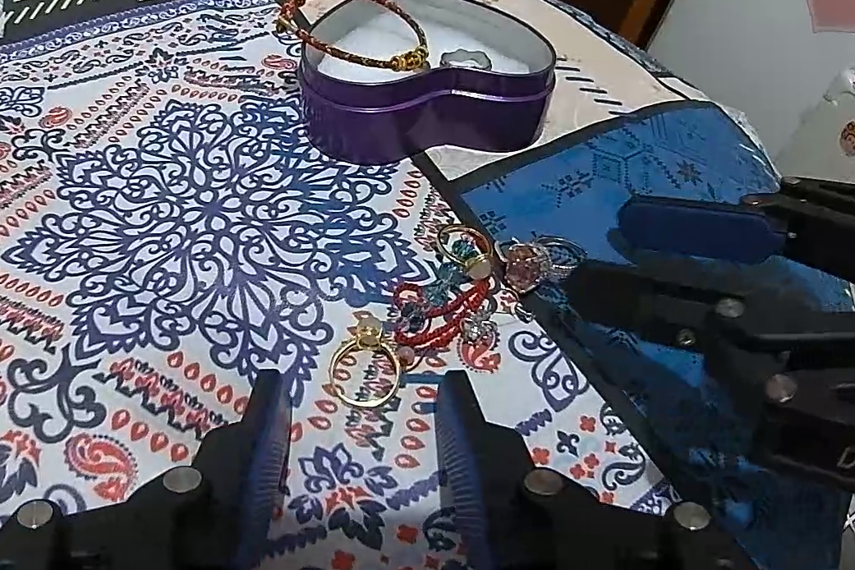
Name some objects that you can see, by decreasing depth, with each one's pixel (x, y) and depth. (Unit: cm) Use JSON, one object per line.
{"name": "silver ring", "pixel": [476, 59], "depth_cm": 19.7}
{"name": "gold ring", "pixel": [479, 266], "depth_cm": 16.0}
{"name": "gold ring", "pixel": [369, 336], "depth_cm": 14.3}

